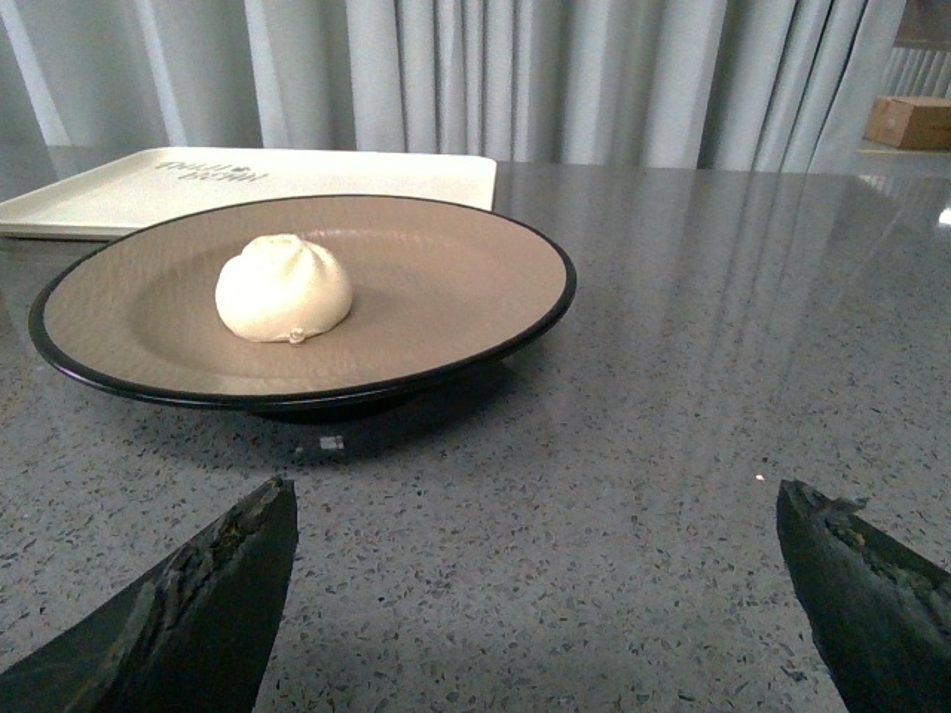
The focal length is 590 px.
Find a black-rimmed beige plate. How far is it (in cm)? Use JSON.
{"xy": [445, 282], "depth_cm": 30.6}
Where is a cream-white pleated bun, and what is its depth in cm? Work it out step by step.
Position in the image: (283, 288)
Opposite edges: (216, 285), (353, 291)
Apparent span = √((353 - 216)² + (291 - 285)²) = 137 px
Real span ≈ 5.7 cm
Distance = focal length × real span / apparent span = 590 × 5.7 / 137 = 24.5 cm
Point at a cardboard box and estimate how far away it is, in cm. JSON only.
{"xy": [910, 121], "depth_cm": 71.5}
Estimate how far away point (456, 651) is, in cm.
15.7
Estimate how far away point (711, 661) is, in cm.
15.6
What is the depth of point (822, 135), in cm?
65.8
